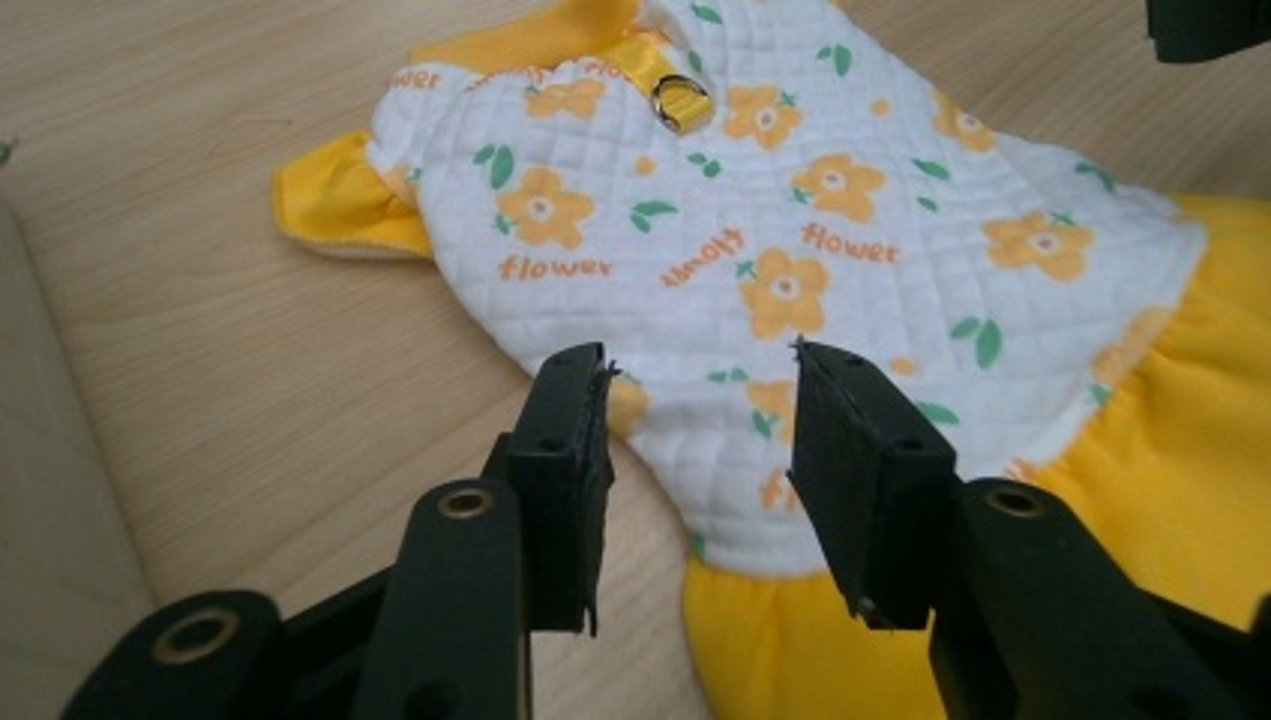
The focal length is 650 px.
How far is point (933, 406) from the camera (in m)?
0.174
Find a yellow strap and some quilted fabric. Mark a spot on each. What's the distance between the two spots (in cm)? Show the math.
Yellow strap: at (681, 103), depth ≈ 23.0 cm
Quilted fabric: at (849, 220), depth ≈ 20.5 cm
Difference across the image ≈ 6.9 cm
Depth difference = 23.0 − 20.5 = 2.5 cm
Total distance = √(difference across the image² + depth difference²) = √(6.9² + 2.5²) = 7.3 cm
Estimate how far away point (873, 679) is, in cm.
14.1
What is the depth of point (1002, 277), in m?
0.190
